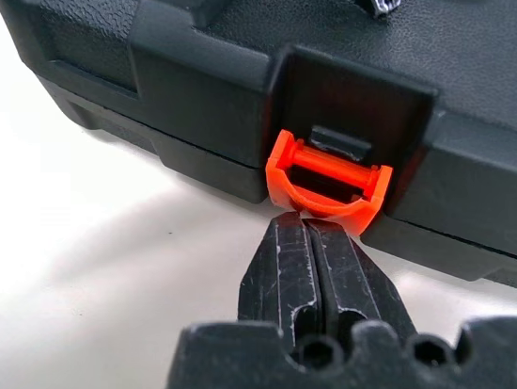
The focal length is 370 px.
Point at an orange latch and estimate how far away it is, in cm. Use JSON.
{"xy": [354, 215], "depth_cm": 8.2}
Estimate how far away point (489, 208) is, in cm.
7.7
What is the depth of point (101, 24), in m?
0.082
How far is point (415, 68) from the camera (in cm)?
7.6
